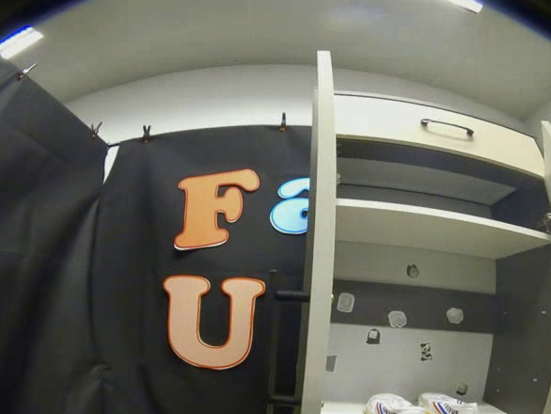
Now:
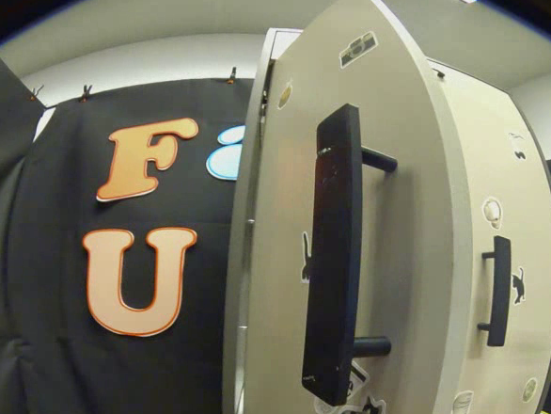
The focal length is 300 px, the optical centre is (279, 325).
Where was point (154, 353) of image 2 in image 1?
[227, 383]
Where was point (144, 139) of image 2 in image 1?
[211, 190]
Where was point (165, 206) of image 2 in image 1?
[235, 256]
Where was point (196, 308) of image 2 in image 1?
[266, 347]
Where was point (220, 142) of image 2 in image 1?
[280, 196]
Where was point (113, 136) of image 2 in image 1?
[182, 185]
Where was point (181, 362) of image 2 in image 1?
[250, 392]
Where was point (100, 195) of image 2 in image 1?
[177, 243]
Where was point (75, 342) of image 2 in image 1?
[153, 369]
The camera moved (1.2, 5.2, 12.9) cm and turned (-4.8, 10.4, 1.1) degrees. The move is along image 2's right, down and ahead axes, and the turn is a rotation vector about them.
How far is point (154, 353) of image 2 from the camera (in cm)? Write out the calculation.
In image 1: (227, 383)
Lens distortion: too large to triangulate
Depth by eye ≈ 75.3 cm
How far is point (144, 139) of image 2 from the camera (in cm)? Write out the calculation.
In image 1: (211, 190)
Lens distortion: too large to triangulate
Depth by eye ≈ 67.0 cm
